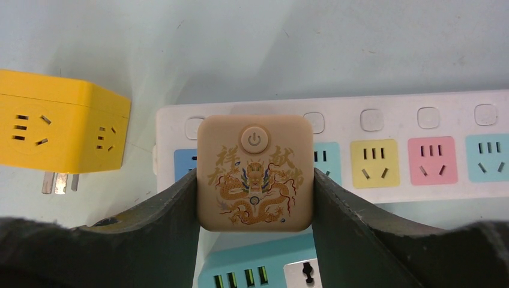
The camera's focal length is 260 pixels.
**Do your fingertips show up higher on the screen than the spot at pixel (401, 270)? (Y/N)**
Y.

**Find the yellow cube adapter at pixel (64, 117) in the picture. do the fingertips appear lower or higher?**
In the picture, the fingertips appear lower than the yellow cube adapter at pixel (64, 117).

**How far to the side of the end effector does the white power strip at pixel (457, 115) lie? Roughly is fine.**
Probably 15 cm to the right.

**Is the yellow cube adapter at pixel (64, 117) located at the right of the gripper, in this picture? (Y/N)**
N

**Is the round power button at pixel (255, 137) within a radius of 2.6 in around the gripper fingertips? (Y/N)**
Y

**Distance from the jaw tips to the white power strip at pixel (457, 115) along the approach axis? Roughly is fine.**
5 cm ahead.

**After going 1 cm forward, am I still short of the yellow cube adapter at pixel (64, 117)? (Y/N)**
Y

